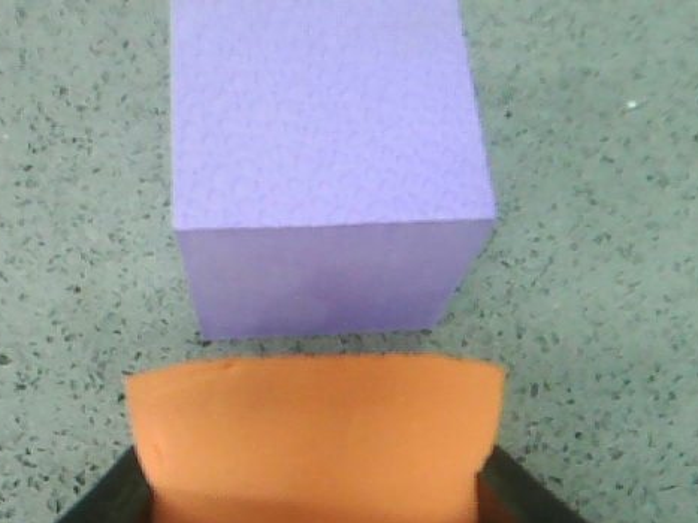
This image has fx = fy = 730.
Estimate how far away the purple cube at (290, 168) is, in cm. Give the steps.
True span ≈ 5.9 cm
Edges: (174, 168), (488, 168)
Apparent span = 488 − 174 = 314 px
Depth = focal length × true span / apparent span = 730 × 5.9 / 314 = 13.7 cm
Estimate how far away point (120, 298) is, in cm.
19.1
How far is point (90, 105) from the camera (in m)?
0.212
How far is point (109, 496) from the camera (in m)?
0.099
